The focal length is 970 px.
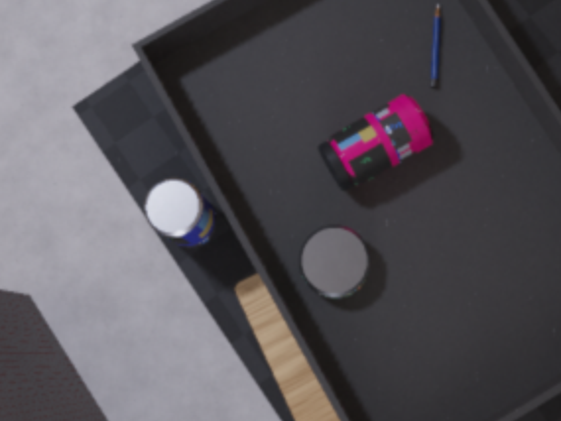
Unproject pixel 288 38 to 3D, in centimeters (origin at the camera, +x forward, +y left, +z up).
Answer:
(123.4, -1.0, 22.2)

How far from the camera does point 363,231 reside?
1190mm

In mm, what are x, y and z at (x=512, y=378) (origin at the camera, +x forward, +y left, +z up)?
(1151, -273, -197)

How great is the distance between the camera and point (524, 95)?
1.185m

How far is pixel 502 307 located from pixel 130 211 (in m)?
1.006

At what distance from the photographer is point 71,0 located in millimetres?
2063

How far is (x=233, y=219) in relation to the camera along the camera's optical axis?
113.2cm

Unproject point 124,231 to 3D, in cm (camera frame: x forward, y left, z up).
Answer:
(198.0, 31.4, -4.1)

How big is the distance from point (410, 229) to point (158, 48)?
385 mm

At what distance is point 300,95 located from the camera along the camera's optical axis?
1.222m

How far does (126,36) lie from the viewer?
2042 mm

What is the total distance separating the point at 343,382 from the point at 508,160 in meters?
0.337

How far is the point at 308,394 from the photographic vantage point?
3.839 ft

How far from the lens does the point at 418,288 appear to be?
3.855ft

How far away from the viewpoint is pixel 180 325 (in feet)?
6.376
